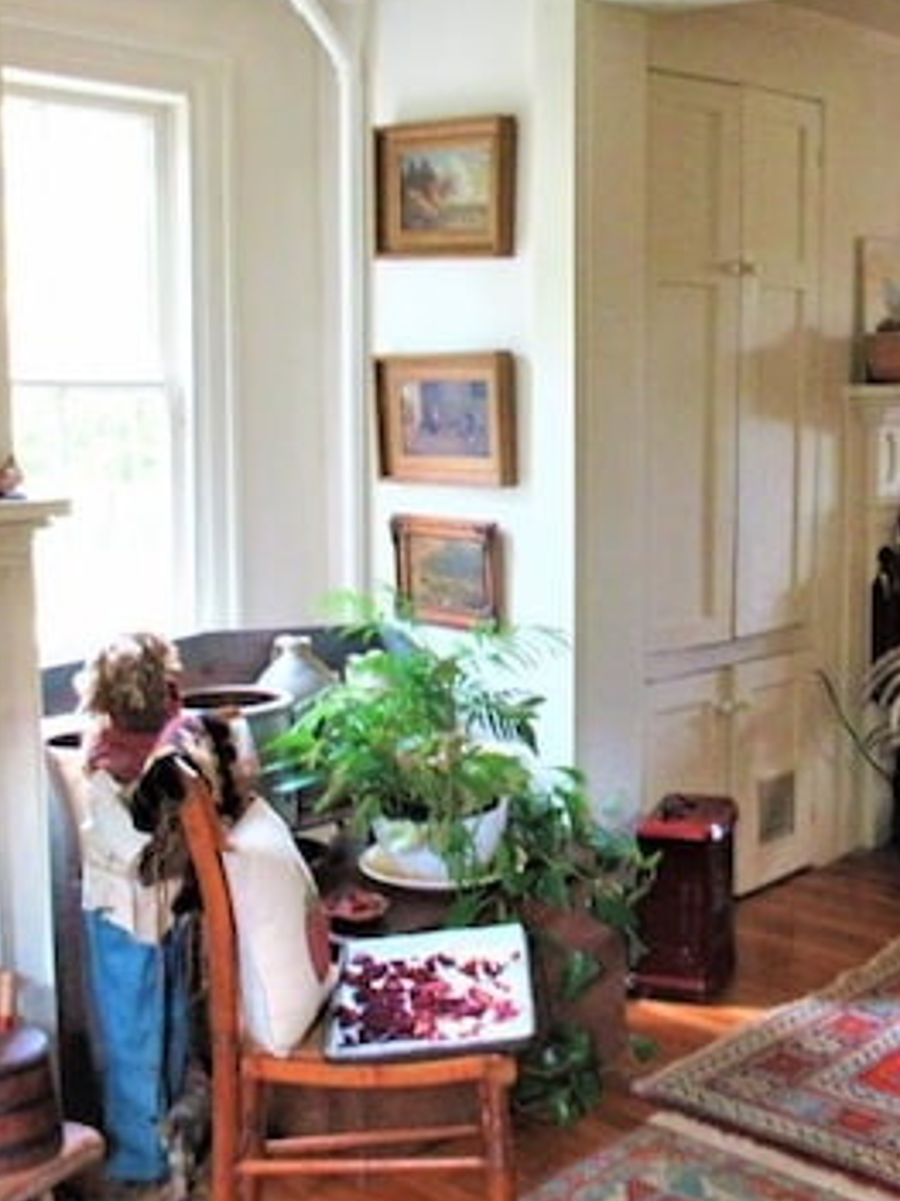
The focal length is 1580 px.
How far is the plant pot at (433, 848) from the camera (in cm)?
322.7
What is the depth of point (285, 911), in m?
2.404
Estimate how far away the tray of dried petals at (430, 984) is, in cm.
252.5
